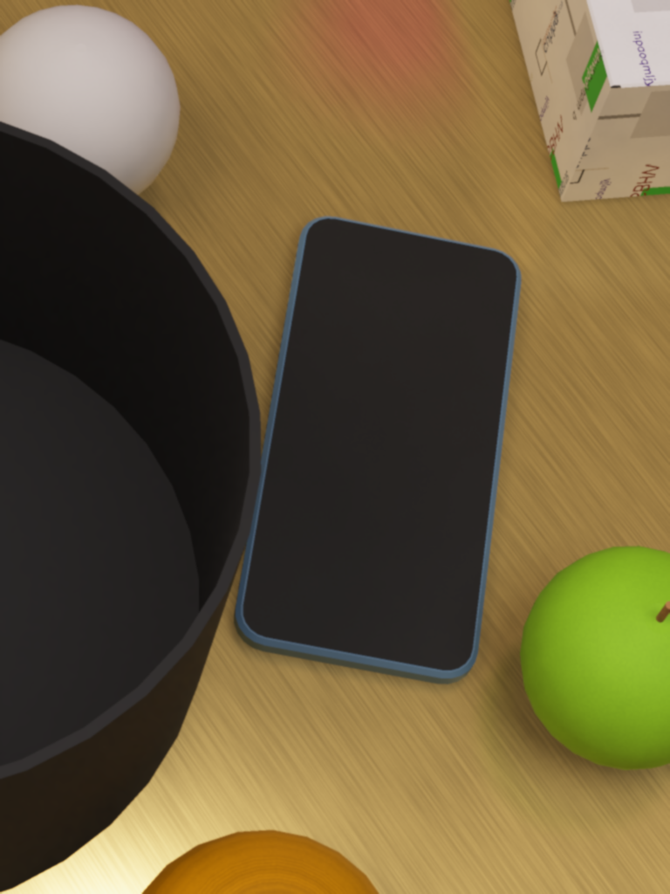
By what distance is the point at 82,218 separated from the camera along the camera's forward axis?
636mm

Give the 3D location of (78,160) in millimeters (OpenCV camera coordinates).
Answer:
(-70, -79, 616)

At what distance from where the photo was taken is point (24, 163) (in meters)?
0.63

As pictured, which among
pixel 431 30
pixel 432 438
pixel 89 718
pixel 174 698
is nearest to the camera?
pixel 174 698

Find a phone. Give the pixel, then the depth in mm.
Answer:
(382, 453), 711 mm

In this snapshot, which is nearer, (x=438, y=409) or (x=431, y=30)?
(x=438, y=409)

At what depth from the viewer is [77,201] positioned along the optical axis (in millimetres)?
630

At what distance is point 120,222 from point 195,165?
139 millimetres

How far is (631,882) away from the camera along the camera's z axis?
668 mm

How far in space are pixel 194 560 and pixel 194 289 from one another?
0.11 metres

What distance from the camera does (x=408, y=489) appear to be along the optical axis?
70.6 cm

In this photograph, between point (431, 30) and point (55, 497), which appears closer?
point (55, 497)

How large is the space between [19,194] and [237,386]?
94 mm

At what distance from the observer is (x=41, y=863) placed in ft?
2.07

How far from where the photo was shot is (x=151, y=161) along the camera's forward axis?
0.71m

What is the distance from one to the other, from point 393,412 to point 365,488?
2.9cm

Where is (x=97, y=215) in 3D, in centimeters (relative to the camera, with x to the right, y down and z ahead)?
(-6.7, -6.5, 63.0)

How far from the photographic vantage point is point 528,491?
0.72m
